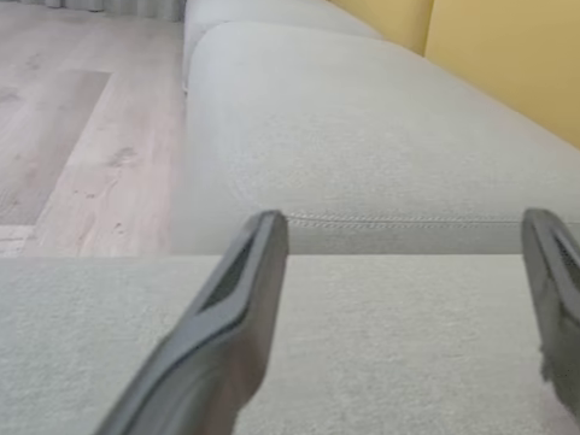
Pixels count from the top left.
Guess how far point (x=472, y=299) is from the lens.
Measured from the camera, point (x=472, y=299) is 36.0 cm away.

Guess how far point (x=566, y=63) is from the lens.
Measured from the camera, point (x=566, y=63) is 94.8 cm away.

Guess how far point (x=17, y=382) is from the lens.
Measured from the camera, point (x=17, y=382) is 27.4 cm away.

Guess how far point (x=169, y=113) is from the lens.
Measured from the camera, point (x=169, y=113) is 187.0 cm away.

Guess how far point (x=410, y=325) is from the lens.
Measured from the camera, point (x=410, y=325) is 32.6 cm away.

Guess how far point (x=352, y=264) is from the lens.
Measured from the camera, point (x=352, y=264) is 41.0 cm away.

